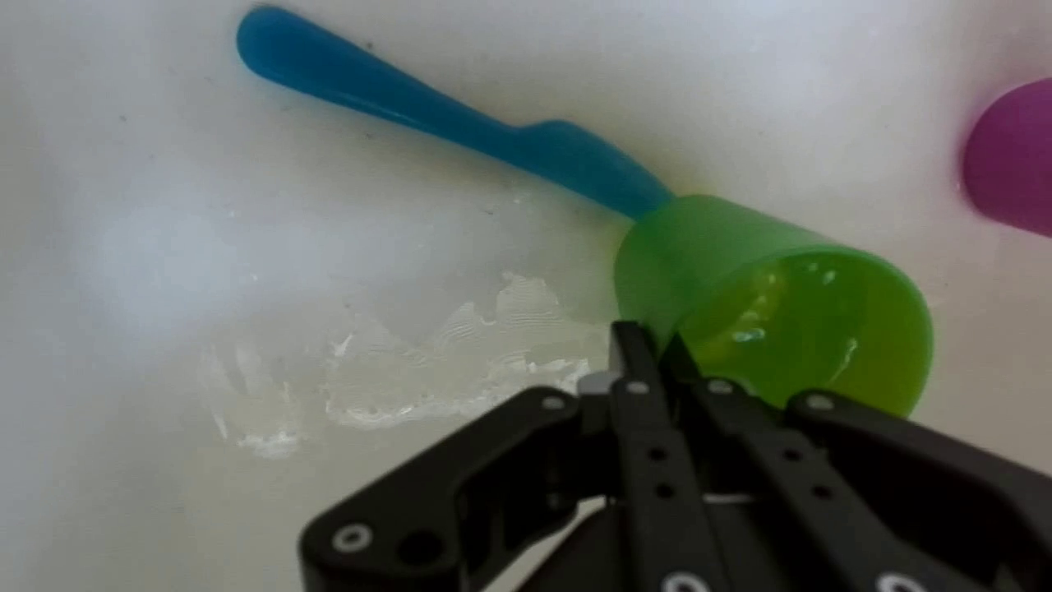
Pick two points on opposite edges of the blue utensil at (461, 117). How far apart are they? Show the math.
Actual size ≈ 15.5 cm
Edges: (239, 29), (668, 199)
Size in the image = √((668 − 239)² + (199 − 29)²) = 461 px
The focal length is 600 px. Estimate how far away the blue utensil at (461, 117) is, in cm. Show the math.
Distance = focal length × actual size / size in the image = 600 × 15.5 / 461 = 20.2 cm
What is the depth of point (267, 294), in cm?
21.7
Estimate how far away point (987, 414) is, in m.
0.284
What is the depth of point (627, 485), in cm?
9.0
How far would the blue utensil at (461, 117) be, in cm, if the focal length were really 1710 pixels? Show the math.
Distance = focal length × actual size / size in the image = 1710 × 15.5 / 461 = 57.5 cm
